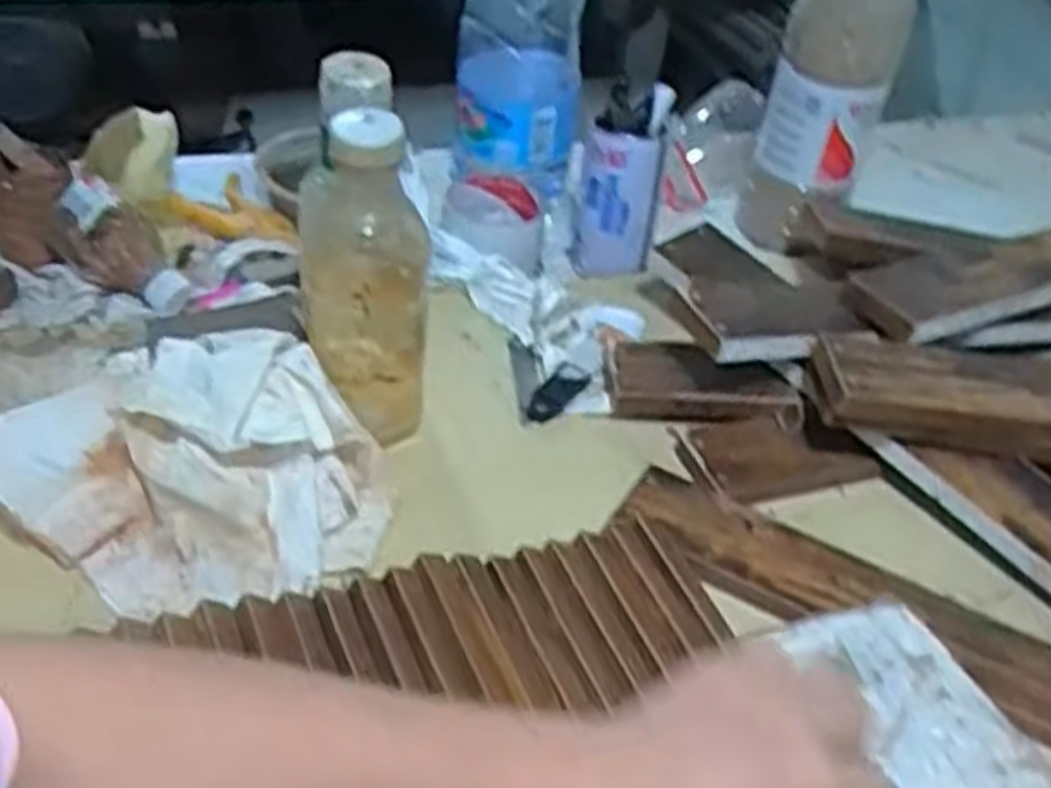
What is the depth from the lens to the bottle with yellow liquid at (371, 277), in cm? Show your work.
Edge pixels: (380, 109), (380, 445)
Physical size across the view ≈ 20.0 cm
Apparent size = 445 - 109 = 336 px
Focal length ≈ 1120 px
Depth = focal length · physical size / apparent size = 1120 · 20.0 / 336 = 66.7 cm
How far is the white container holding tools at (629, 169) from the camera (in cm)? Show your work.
Edge pixels: (656, 82), (625, 276)
Physical size across the view ≈ 15.2 cm
Apparent size = √((656 - 625)² + (276 - 82)²) = 196 px
Depth = focal length · physical size / apparent size = 1120 · 15.2 / 196 = 86.9 cm
